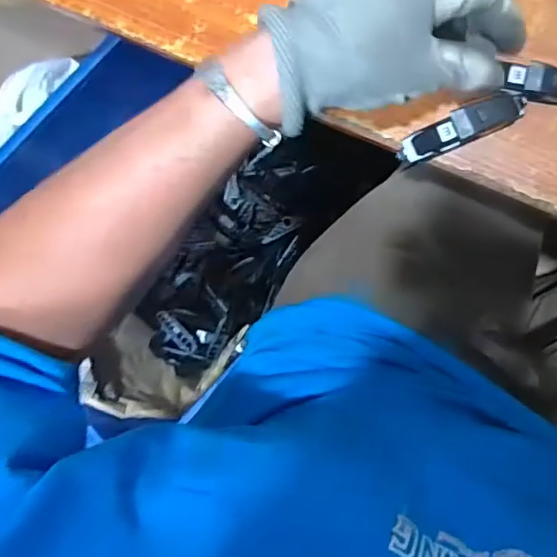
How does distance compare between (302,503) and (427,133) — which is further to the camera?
(427,133)

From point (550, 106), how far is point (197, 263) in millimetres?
620

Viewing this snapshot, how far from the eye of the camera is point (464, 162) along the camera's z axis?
299mm

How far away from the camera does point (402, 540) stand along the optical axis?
0.264 meters

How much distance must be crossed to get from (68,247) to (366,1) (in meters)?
0.181

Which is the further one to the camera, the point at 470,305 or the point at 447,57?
the point at 470,305

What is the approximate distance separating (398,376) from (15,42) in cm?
136.1

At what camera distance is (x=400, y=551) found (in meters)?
0.260

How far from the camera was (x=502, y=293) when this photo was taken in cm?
40.6

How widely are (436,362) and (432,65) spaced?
222mm

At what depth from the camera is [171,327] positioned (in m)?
0.849

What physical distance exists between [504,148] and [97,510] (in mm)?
256

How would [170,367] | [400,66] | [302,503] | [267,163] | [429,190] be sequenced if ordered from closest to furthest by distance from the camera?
1. [400,66]
2. [302,503]
3. [429,190]
4. [267,163]
5. [170,367]

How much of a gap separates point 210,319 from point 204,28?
552mm

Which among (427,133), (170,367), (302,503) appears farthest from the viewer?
(170,367)

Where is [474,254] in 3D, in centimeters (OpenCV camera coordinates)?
(15.4, -1.7, 39.8)

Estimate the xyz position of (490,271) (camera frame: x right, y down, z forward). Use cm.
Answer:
(16.8, -0.4, 40.1)

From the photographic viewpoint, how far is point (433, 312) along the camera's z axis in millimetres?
404

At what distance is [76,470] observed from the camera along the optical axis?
241 mm

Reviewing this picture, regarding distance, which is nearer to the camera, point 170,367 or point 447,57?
point 447,57

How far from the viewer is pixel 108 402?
0.757m

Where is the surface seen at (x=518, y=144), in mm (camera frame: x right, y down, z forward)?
(145, -79, 288)

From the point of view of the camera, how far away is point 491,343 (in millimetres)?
408
